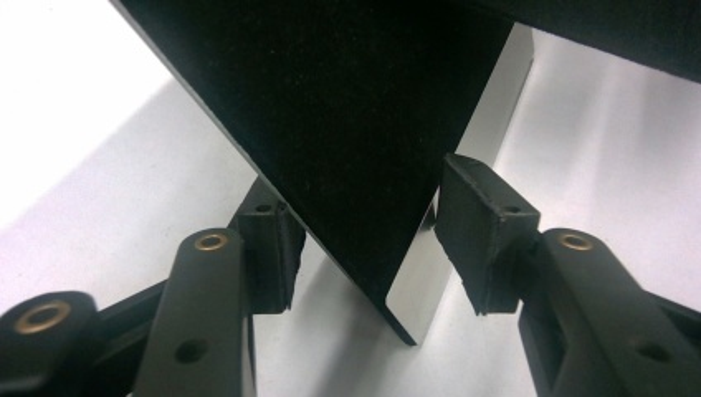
- How far back is pixel (x=184, y=214) relative to pixel (x=334, y=219), as seen by the camera? Report lengths in m.
- 0.052m
- Tell me the distance from the camera to pixel (x=309, y=136). Report lengths in m.
- 0.071m
- Work out how far pixel (x=369, y=171) is from pixel (x=334, y=219). Report lengths in m.
- 0.015m
